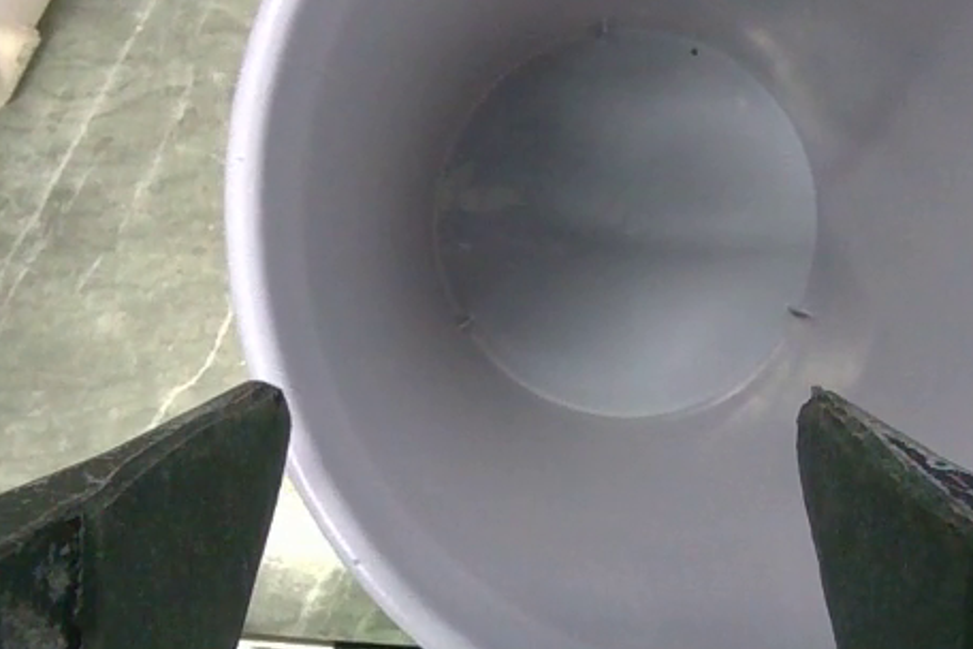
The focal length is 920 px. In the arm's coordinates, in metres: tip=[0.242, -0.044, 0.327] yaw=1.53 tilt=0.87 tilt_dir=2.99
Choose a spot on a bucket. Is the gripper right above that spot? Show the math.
Bucket: at (782, 86)
Where the gripper would land: (488, 310)
Offset right in the picture ≈ 0.148 m
Offset up in the picture ≈ 0.114 m
Picture right, in the arm's axes = (cos(yaw), sin(yaw)) = (cos(1.53), sin(1.53)) = (0.041, 0.999)
Picture up, in the arm's axes = (-sin(yaw), cos(yaw)) = (-0.999, 0.041)
Move = offset right * picture right + offset up * picture up = 0.148 * (0.041, 0.999) + 0.114 * (-0.999, 0.041) = (-0.108, 0.153) m
Target = tip + move = (0.242, -0.044) + (-0.108, 0.153) = (0.134, 0.109) m
Length of the move = sqrt((-0.108)^2 + 0.153^2) = 0.187 m
Lined up (within 0.02 m)? 0.187 >= 0.02, so no
